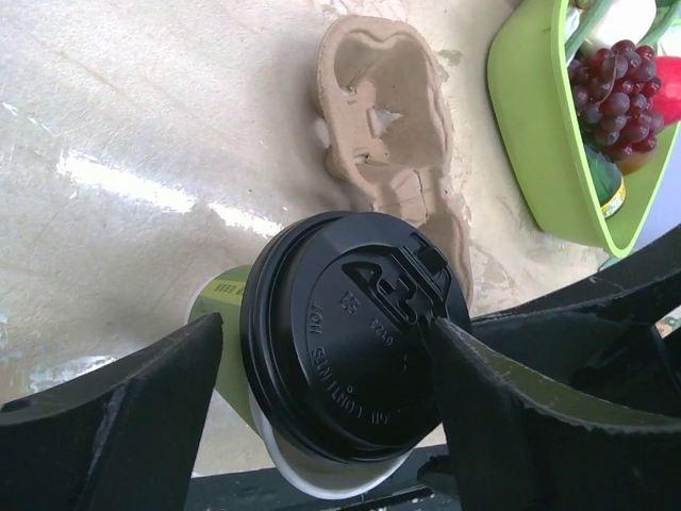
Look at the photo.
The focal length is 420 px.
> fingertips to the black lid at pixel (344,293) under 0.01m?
No
